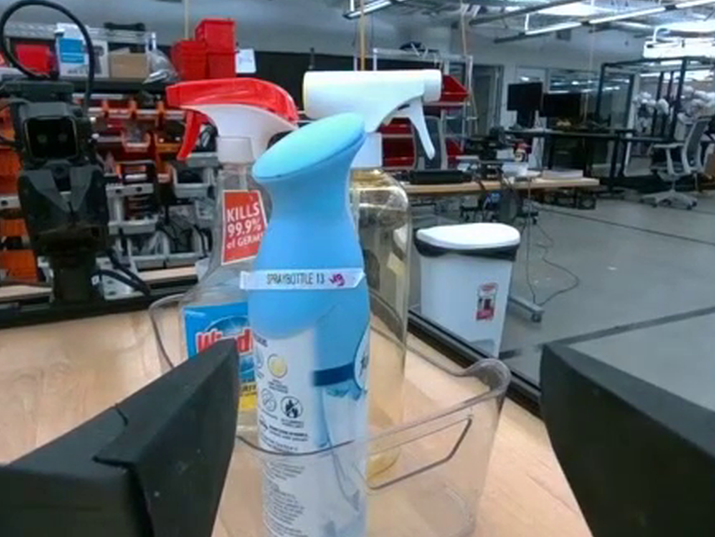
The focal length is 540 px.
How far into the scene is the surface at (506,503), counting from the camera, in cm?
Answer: About 36.1 cm
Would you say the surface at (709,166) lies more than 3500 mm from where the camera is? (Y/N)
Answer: Y
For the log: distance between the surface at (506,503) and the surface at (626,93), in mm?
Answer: About 6389 mm
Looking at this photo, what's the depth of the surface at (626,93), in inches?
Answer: About 226.2 in
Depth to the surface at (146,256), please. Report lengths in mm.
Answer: About 2247 mm
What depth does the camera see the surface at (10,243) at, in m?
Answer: About 2.362 m
